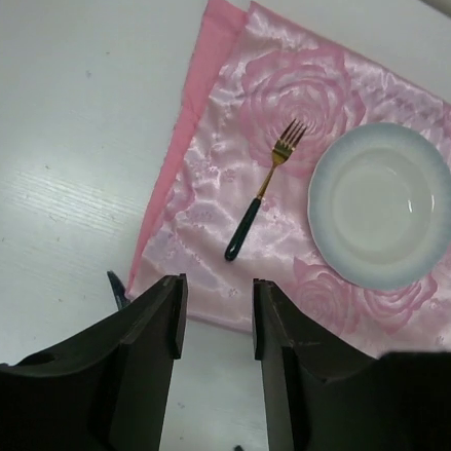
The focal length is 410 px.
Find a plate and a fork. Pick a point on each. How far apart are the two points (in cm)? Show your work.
Plate: at (382, 195), depth: about 53.7 cm
Fork: at (285, 147), depth: about 50.3 cm
Gap across the image: about 14.6 cm
Depth gap = 53.7 - 50.3 = 3.4 cm
Straight-line distance = sqrt(gap across the image^2 + depth gap^2) = sqrt(14.6^2 + 3.4^2) = 15.0 cm
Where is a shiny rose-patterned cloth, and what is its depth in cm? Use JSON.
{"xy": [270, 72], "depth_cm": 49.0}
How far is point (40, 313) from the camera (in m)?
0.451
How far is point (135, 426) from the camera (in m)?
0.091
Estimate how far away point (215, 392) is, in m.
0.498
